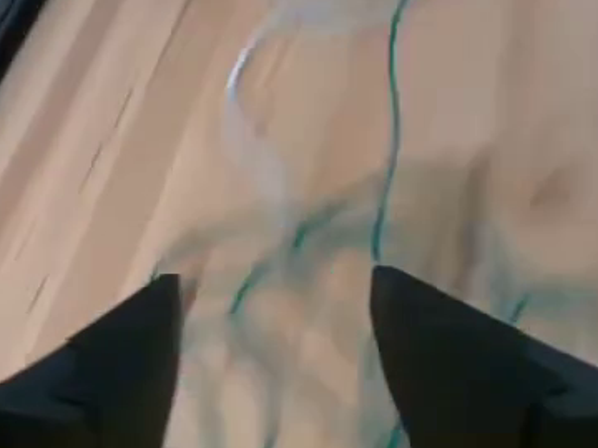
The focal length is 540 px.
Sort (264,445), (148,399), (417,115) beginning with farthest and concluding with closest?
(417,115)
(264,445)
(148,399)

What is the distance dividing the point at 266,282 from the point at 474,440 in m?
0.209

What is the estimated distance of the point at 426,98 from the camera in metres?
0.306

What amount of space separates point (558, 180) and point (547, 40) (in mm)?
86

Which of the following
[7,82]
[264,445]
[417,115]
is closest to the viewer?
[264,445]

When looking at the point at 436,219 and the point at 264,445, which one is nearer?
the point at 264,445

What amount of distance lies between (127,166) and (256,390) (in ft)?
0.537

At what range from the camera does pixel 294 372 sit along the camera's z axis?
0.846 feet

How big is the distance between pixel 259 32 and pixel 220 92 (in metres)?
0.051

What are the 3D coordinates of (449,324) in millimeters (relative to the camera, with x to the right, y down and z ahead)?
(22, 15, 83)

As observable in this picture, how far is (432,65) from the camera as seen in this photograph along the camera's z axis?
315 millimetres

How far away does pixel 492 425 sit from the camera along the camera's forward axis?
7.1 centimetres

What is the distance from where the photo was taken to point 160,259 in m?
0.299

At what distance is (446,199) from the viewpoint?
27.9cm

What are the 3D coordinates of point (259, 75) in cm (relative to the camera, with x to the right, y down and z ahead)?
(-2.6, -9.4, 33.9)

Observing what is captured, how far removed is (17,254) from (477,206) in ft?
0.883

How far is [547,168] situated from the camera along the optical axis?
275 millimetres

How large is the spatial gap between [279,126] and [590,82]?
0.162 m

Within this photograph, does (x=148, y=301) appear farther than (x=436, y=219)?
No

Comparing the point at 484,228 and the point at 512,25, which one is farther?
the point at 512,25

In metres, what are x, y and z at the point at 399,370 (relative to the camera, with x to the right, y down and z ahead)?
(0.017, 0.025, 0.096)

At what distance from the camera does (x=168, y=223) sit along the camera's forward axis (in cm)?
30.7

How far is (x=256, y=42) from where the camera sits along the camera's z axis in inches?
13.82
